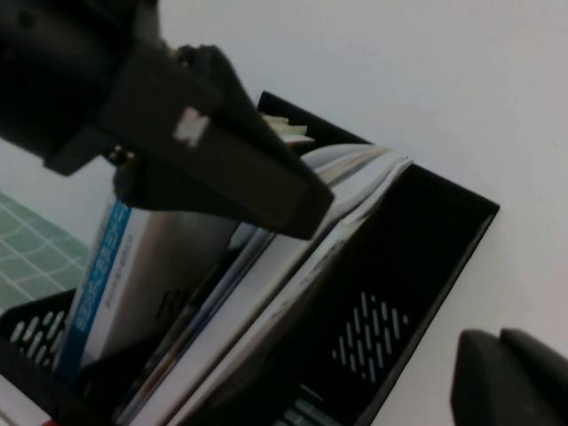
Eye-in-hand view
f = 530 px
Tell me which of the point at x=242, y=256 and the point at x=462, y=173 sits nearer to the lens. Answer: the point at x=242, y=256
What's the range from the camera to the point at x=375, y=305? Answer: approximately 49.6 cm
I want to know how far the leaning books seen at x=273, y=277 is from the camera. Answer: approximately 27.0 cm
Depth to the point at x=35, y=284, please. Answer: approximately 60.7 cm
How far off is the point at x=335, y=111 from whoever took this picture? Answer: approximately 49.4 cm
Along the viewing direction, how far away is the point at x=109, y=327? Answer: approximately 38.0 cm
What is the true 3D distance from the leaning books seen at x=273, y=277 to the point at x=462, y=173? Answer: approximately 23.5 cm
